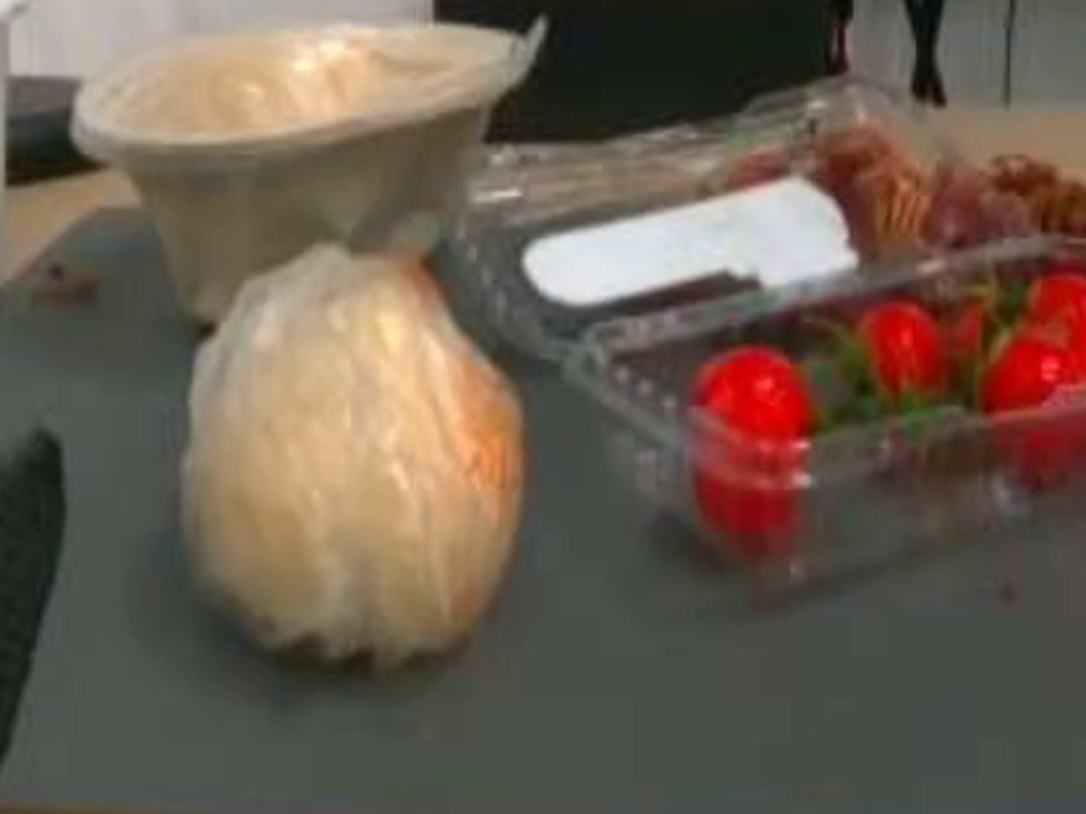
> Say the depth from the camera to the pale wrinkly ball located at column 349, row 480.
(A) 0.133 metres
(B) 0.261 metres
(B) 0.261 metres
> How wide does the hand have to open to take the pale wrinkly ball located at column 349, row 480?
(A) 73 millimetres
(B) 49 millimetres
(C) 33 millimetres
(A) 73 millimetres
